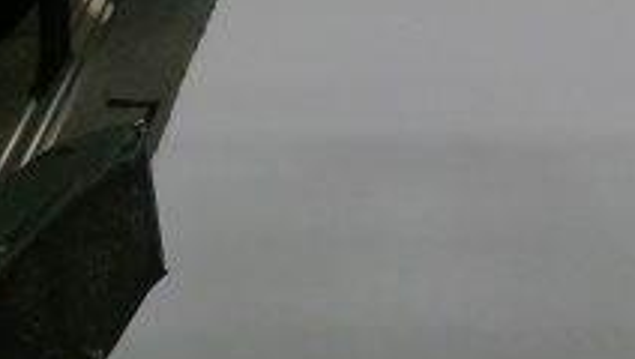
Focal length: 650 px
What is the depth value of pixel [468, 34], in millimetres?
~182 millimetres.
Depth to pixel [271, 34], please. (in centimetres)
~19.4 centimetres.
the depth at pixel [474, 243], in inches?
~5.6 inches.
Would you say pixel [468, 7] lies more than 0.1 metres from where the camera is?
Yes.
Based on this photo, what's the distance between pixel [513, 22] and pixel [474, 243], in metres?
~0.077 metres.
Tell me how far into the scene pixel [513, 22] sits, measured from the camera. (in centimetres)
~18.3 centimetres.
